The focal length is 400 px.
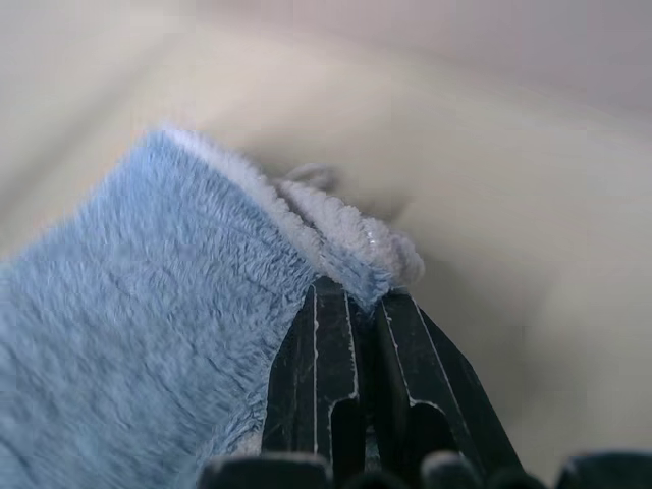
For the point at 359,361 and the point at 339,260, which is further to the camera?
the point at 339,260

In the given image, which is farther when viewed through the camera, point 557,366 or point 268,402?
point 557,366

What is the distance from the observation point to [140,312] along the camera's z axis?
4.00 inches

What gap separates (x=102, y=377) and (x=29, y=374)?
0.068ft

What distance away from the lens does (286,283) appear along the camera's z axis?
0.097 metres

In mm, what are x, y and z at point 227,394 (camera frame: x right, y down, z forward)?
(-20, 33, 88)

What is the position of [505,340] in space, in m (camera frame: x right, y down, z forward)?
(0.054, 0.028, 0.117)

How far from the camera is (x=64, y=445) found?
0.091m

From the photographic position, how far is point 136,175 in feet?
0.406

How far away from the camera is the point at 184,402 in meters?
0.089

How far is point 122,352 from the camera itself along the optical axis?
9.8 cm

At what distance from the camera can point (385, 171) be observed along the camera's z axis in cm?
15.8

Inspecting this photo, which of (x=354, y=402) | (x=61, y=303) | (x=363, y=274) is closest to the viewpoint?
(x=354, y=402)

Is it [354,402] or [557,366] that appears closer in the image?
[354,402]

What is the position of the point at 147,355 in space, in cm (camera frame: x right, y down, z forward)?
(-4.2, 2.7, 9.6)

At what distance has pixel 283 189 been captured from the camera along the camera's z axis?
105 millimetres

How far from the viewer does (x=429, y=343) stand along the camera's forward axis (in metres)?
0.069

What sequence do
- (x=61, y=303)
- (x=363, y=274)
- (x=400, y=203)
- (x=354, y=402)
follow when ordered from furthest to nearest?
1. (x=400, y=203)
2. (x=61, y=303)
3. (x=363, y=274)
4. (x=354, y=402)

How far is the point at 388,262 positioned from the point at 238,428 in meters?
0.047

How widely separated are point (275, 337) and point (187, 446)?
0.097 ft

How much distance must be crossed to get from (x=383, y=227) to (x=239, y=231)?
0.038 meters

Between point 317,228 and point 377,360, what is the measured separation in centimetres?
3.6

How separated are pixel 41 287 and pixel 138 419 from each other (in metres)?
0.050
